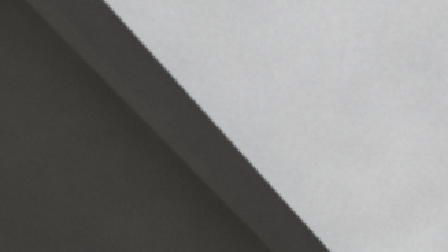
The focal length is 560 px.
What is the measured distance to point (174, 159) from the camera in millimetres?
103

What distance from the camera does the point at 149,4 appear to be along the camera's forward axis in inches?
3.58

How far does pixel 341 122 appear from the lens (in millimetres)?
99

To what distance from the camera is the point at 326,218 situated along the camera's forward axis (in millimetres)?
111

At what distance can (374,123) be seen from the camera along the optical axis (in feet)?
0.322

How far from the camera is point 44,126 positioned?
102mm

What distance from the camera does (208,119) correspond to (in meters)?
0.100

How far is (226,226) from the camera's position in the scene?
111 mm
